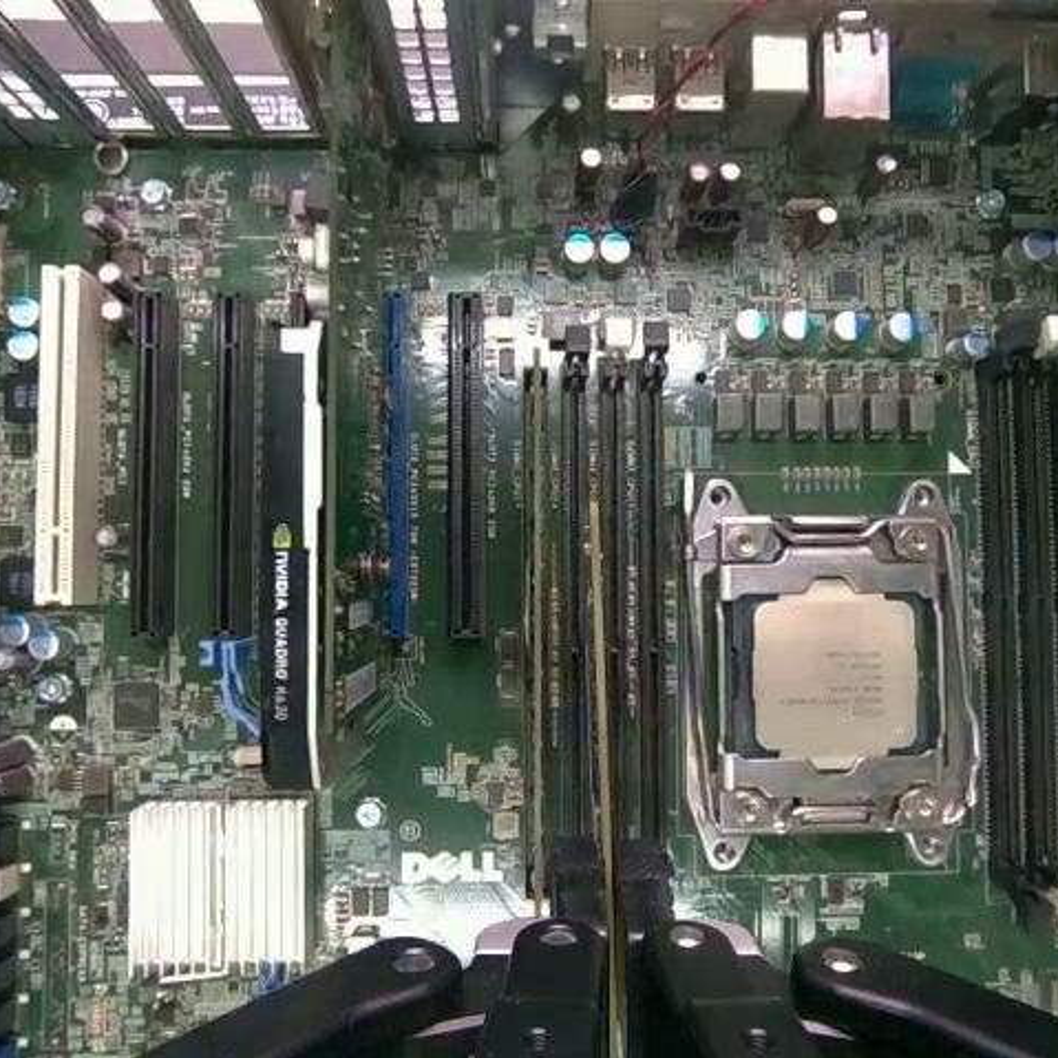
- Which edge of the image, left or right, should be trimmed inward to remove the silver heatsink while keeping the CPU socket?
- Left
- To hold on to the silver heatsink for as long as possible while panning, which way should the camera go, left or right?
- Left
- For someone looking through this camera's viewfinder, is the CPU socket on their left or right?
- Right
